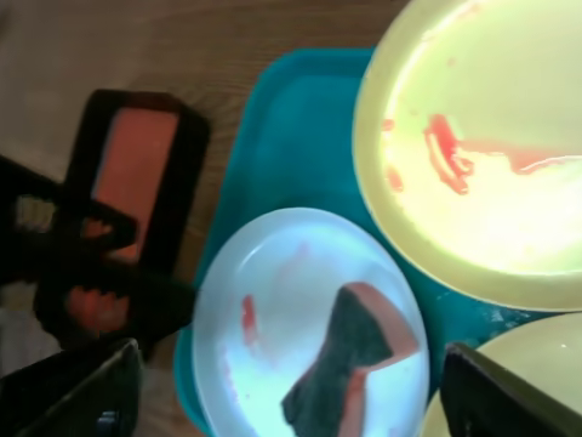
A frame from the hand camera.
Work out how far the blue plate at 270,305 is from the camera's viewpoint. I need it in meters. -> It's about 0.297 meters away.
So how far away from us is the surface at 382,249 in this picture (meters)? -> Roughly 0.233 meters.
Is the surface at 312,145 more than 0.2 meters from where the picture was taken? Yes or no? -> yes
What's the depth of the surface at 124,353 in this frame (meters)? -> Roughly 0.086 meters.
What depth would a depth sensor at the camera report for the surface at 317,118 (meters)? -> Approximately 0.300 meters.
